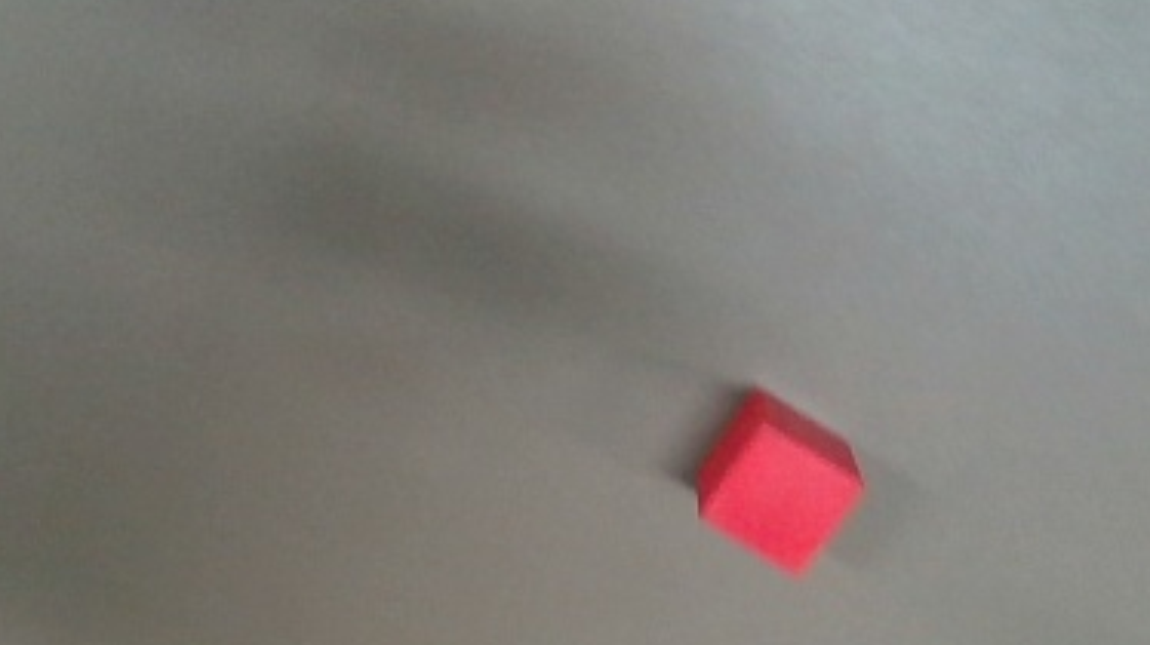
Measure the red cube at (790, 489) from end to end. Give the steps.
Actual size: about 4.2 cm
Opposite edges: (718, 444), (840, 521)
Size in pixels = sqrt((840 - 718)^2 + (521 - 444)^2) = 144 px
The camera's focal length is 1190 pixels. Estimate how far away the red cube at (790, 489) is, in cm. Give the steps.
Depth = focal length * actual size / size in pixels = 1190 * 4.2 / 144 = 34.7 cm
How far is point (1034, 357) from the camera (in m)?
0.36
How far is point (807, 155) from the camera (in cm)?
35.3
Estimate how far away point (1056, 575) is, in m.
0.37
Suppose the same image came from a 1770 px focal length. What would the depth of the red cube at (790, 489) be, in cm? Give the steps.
Depth = focal length * actual size / size in pixels = 1770 * 4.2 / 144 = 51.6 cm
